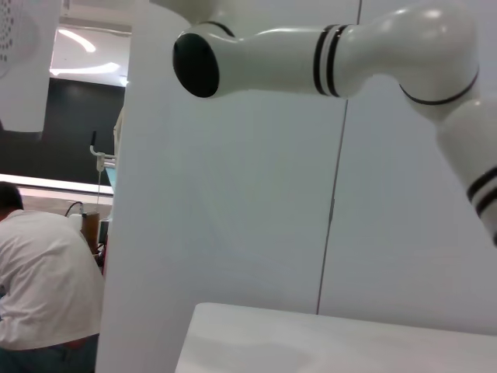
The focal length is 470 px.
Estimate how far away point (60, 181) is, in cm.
433.4
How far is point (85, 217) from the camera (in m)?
2.102
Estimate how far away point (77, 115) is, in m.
4.301
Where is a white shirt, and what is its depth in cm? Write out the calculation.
Pixel: (50, 277)
Endpoints: (51, 214), (51, 345)
Apparent size = 345 - 214 = 131 px
Actual size ≈ 46.7 cm
Depth = focal length × actual size / apparent size = 470 × 46.7 / 131 = 167.5 cm
